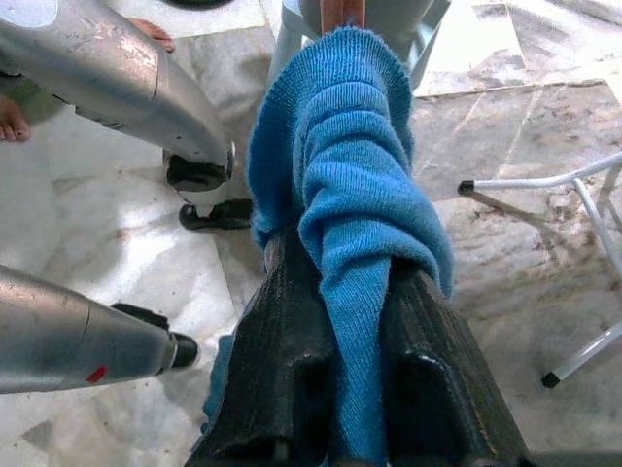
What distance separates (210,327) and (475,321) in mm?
584

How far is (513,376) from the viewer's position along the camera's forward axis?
0.869 meters

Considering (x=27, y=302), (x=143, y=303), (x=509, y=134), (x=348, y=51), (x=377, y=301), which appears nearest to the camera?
(x=377, y=301)

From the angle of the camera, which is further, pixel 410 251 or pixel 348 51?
pixel 348 51

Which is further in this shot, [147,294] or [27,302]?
[147,294]

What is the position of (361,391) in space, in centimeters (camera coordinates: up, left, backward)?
(-2.4, -0.8, -5.9)

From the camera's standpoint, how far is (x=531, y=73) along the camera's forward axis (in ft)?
3.626

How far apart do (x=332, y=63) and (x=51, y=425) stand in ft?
2.918

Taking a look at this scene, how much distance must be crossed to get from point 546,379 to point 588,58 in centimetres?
92.0

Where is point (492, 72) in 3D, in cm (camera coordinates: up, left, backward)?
(43.4, -50.6, -109.1)

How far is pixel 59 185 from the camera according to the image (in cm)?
86.9

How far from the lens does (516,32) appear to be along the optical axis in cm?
114.6

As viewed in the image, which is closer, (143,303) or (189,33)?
(143,303)

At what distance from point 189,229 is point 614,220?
41.56 inches

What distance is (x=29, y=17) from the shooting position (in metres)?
0.271

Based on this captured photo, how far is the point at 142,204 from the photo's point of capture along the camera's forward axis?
870 millimetres

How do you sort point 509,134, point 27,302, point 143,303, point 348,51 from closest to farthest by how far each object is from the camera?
1. point 348,51
2. point 27,302
3. point 143,303
4. point 509,134

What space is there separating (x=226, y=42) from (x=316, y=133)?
1090mm

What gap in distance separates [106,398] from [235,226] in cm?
41.2

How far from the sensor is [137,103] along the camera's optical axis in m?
0.349

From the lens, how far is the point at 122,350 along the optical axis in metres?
0.381

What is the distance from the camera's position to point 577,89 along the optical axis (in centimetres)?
110.9

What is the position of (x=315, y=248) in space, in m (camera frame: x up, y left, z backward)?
(-0.003, -0.001, -0.069)
